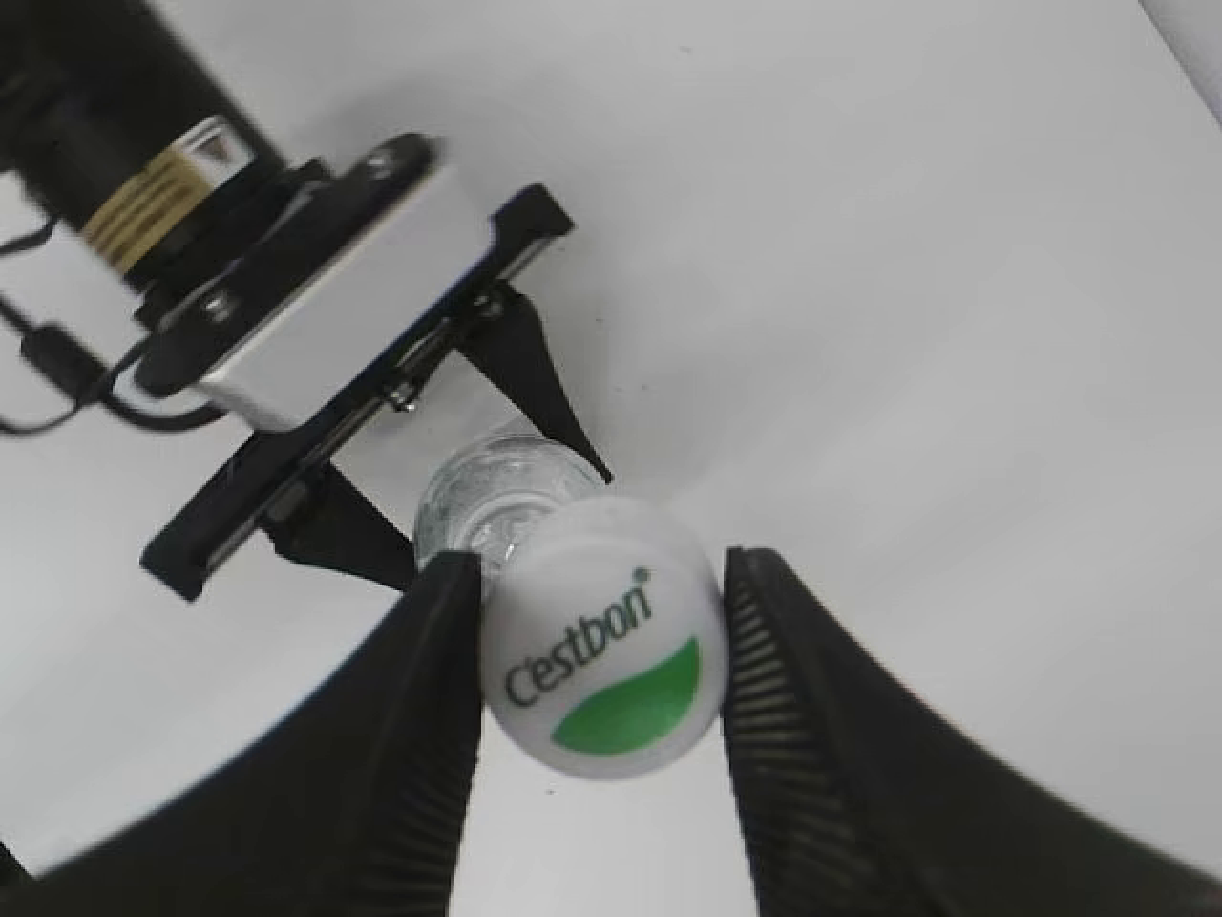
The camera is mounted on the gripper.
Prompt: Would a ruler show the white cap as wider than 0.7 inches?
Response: yes

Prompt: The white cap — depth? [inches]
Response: 4.1 inches

